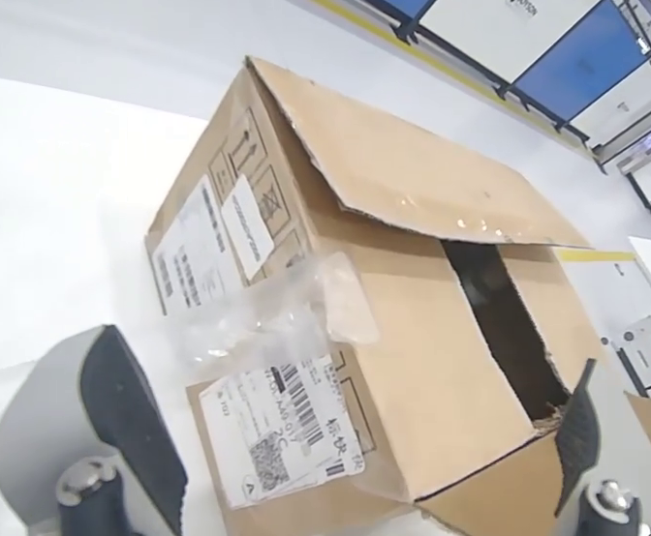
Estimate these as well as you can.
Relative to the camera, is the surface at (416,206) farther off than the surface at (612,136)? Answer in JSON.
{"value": false}
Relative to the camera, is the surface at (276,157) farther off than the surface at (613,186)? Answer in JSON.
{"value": false}
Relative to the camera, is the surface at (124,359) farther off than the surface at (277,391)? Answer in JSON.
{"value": false}
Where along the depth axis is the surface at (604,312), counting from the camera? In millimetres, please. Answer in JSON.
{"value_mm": 2974}
